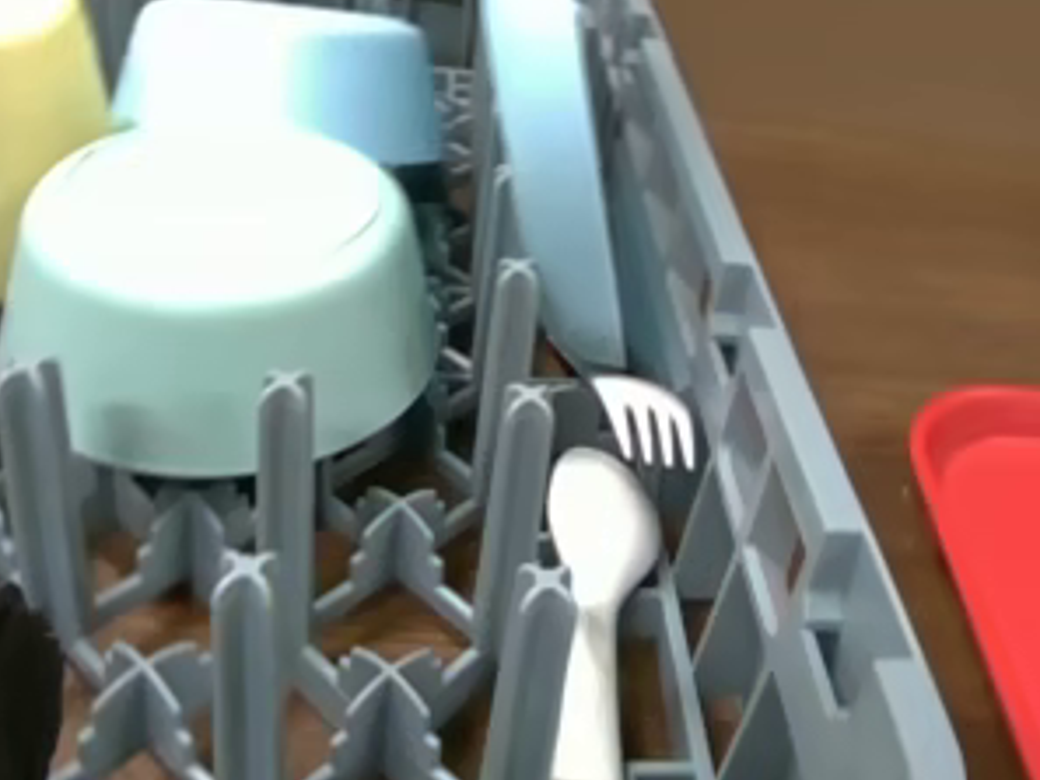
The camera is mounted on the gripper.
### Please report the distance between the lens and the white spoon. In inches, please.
11.8 inches

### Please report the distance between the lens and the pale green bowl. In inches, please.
10.6 inches

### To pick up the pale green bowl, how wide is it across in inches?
4.1 inches

